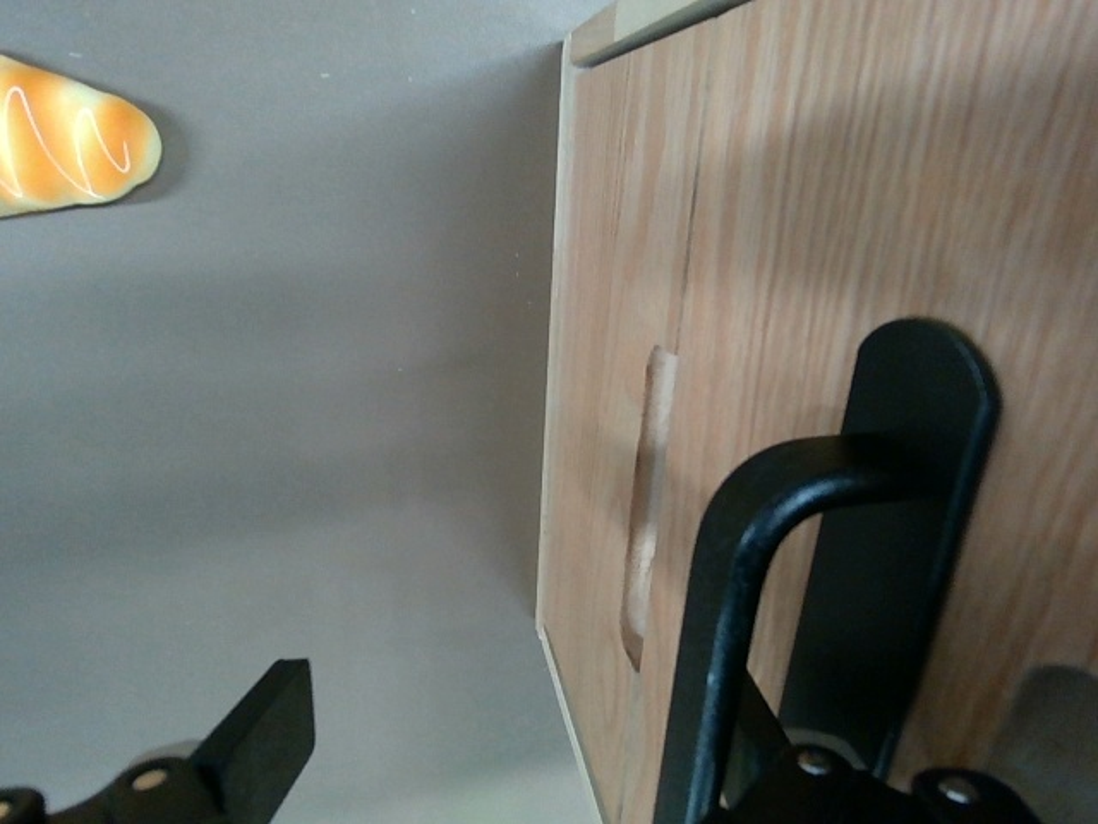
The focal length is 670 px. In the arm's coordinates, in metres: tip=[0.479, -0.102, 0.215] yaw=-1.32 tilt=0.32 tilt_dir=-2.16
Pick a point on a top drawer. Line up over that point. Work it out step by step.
Top drawer: pixel (892, 206)
Where the gripper would land: (441, 369)
Gap right in the image ≈ 0.066 m
Gap up in the image ≈ 0.101 m
Image right, in the arm's axes = (cos(yaw), sin(yaw)) = (cos(-1.32), sin(-1.32)) = (0.248, -0.969)
Image up, in the arm's axes = (-sin(yaw), cos(yaw)) = (0.969, 0.248)
Move = gap right · image right + gap up · image up = 0.066 · (0.248, -0.969) + 0.101 · (0.969, 0.248) = (0.114, -0.039) m
New position = tip + move = (0.479, -0.102) + (0.114, -0.039) = (0.593, -0.141) m
Distance to move = √(0.114² + (-0.039)²) = 0.120 m
Lined up before moving (within 0.02 m)? 0.120 ≥ 0.02, so no
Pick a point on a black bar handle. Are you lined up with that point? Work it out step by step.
Black bar handle: pixel (742, 567)
Where the gripper would land: (441, 369)
Gap right in the image ≈ 0.032 m
Gap up in the image ≈ 0.050 m (measured in the arm's xy plane; from this camera angle, the point appears below the landing spot)
Image right, in the arm's axes = (cos(yaw), sin(yaw)) = (cos(-1.32), sin(-1.32)) = (0.248, -0.969)
Image up, in the arm's axes = (-sin(yaw), cos(yaw)) = (0.969, 0.248)
Move = gap right · image right + gap up · image up = 0.032 · (0.248, -0.969) + 0.050 · (0.969, 0.248) = (0.056, -0.019) m
New position = tip + move = (0.479, -0.102) + (0.056, -0.019) = (0.535, -0.121) m
Distance to move = √(0.056² + (-0.019)²) = 0.059 m
Lined up (within 0.02 m)? 0.059 ≥ 0.02, so no
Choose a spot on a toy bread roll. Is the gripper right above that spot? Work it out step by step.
Toy bread roll: pixel (71, 134)
Where the gripper would land: (441, 369)
Gap right in the image ≈ -0.135 m
Gap up in the image ≈ 0.116 m
Image right, in the arm's axes = (cos(yaw), sin(yaw)) = (cos(-1.32), sin(-1.32)) = (0.248, -0.969)
Image up, in the arm's axes = (-sin(yaw), cos(yaw)) = (0.969, 0.248)
Move = gap right · image right + gap up · image up = -0.135 · (0.248, -0.969) + 0.116 · (0.969, 0.248) = (0.079, 0.160) m
New position = tip + move = (0.479, -0.102) + (0.079, 0.160) = (0.558, 0.058) m
Distance to move = √(0.079² + 0.160²) = 0.178 m
Lined up (within 0.02 m)? 0.178 ≥ 0.02, so no
